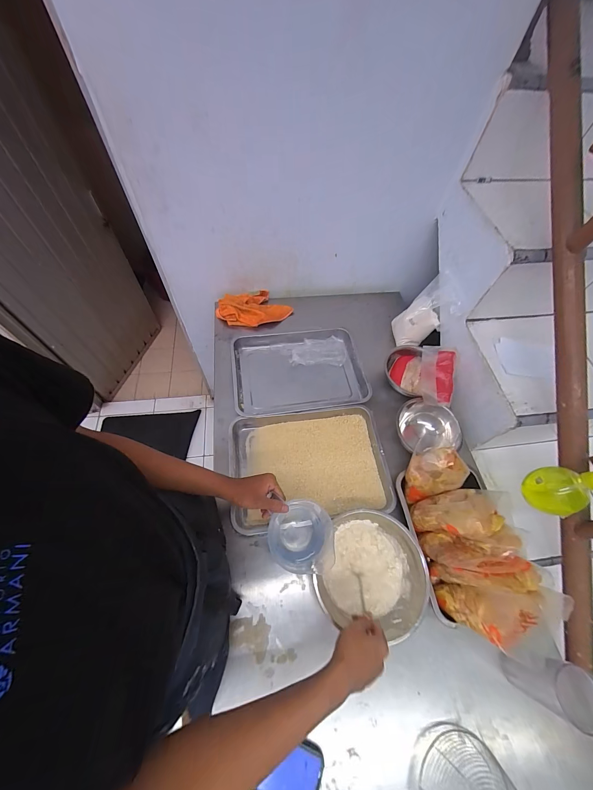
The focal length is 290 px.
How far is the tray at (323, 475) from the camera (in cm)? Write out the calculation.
Edges: (229, 470), (388, 470)
Physical size ≈ 40.8 cm
Size in the image = 388 - 229 = 159 px
Distance = focal length * physical size / size in the image = 290 * 40.8 / 159 = 74.4 cm
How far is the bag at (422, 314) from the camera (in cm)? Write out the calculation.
Edges: (393, 337), (457, 288)
Physical size ≈ 24.6 cm
Size in the image = sqrt((457 - 393)^2 + (337 - 288)^2) = 81 px
Distance = focal length * physical size / size in the image = 290 * 24.6 / 81 = 88.1 cm
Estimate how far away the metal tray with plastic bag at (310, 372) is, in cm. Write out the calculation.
Edges: (234, 383), (363, 372)
Physical size ≈ 39.9 cm
Size in the image = sqrt((363 - 234)^2 + (383 - 372)^2) = 129 px
Distance = focal length * physical size / size in the image = 290 * 39.9 / 129 = 89.7 cm
